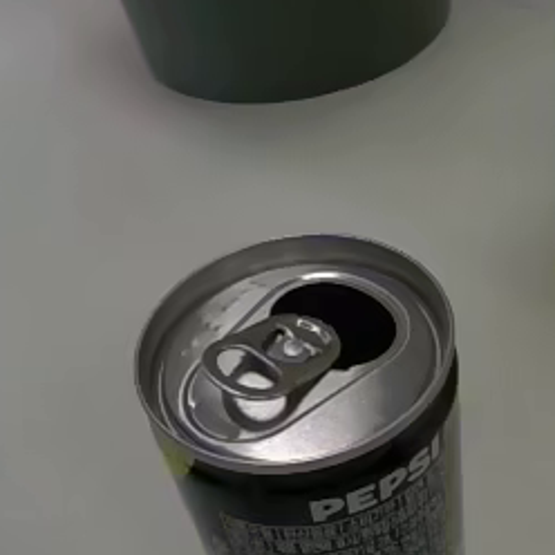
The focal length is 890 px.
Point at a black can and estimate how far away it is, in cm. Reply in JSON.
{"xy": [323, 488], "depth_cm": 12.8}
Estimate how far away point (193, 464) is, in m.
0.132
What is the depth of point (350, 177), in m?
0.348
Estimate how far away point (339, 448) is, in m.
0.126
